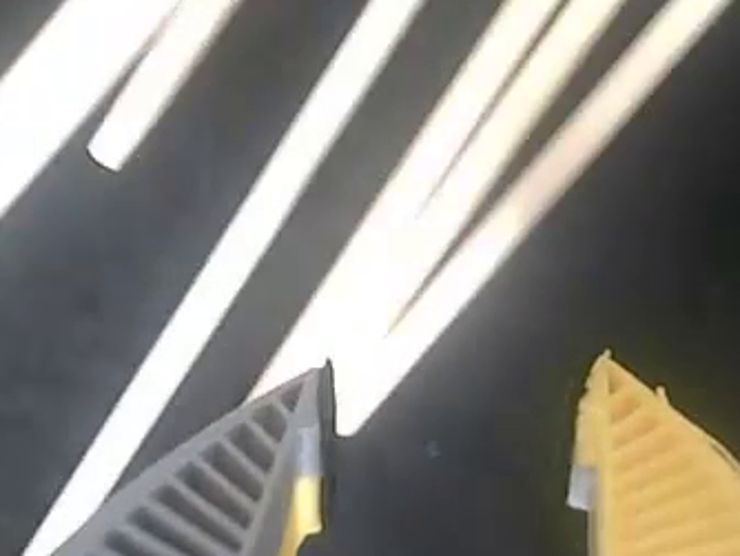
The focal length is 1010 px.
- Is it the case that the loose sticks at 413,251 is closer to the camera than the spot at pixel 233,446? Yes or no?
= no
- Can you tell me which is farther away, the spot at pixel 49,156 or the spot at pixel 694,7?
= spot at pixel 49,156
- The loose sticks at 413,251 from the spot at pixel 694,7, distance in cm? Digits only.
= 5.5
